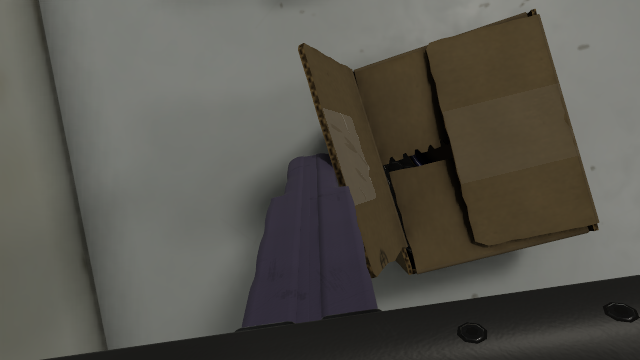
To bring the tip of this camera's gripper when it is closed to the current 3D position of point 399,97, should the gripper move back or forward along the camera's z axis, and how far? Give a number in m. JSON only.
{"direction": "forward", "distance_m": 0.060}

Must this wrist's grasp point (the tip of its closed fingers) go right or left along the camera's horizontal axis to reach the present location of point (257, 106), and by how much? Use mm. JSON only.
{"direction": "left", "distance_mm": 50}

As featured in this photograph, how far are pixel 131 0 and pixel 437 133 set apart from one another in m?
0.288

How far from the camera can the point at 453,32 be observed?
0.350 metres

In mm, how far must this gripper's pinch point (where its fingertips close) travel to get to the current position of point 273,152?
150

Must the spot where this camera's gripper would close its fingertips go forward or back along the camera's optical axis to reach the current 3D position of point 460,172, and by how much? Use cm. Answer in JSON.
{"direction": "forward", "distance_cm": 5.0}

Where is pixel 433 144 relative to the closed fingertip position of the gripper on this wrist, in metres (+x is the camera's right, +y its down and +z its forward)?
(0.076, -0.022, 0.061)

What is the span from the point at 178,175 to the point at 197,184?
18mm

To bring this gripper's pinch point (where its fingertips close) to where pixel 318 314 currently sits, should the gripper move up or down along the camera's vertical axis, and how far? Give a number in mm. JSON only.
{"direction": "down", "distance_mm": 32}

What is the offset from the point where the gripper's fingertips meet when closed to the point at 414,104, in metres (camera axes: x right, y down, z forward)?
(0.063, -0.047, 0.060)

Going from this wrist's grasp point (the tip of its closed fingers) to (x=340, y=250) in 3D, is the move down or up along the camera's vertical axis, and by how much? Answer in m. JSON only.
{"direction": "down", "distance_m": 0.021}

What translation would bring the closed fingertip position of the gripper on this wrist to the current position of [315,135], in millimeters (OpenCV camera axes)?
(-1, -36, 143)

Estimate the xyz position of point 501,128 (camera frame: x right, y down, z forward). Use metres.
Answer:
(0.112, -0.032, 0.258)

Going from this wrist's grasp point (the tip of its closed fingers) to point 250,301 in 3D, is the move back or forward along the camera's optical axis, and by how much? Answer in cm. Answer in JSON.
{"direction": "back", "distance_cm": 10.4}

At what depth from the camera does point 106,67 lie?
363mm

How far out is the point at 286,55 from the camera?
35.6 centimetres

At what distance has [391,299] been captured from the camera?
340mm

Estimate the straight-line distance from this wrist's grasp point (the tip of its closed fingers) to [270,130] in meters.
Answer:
0.155

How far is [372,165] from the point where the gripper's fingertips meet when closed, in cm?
4.5

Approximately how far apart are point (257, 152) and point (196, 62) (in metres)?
0.094
